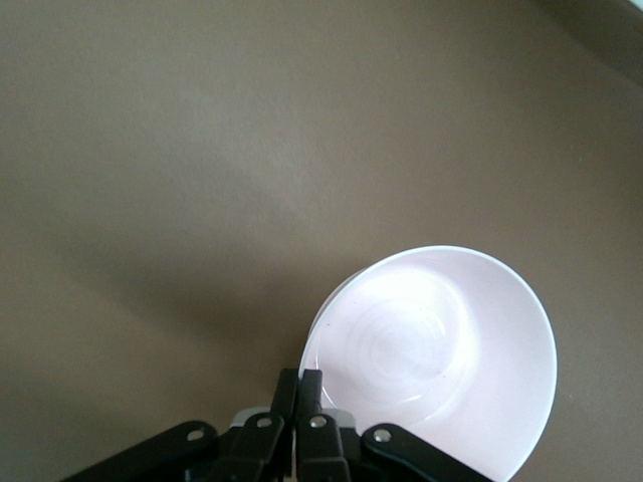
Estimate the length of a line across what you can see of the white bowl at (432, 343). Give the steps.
Actual size ≈ 10.6 cm
Edges: (322, 307), (554, 390)
Apparent size = √((554 − 322)² + (390 − 307)²) = 246 px
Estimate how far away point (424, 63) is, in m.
0.289
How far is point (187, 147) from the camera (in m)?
0.265
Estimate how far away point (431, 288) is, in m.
0.201
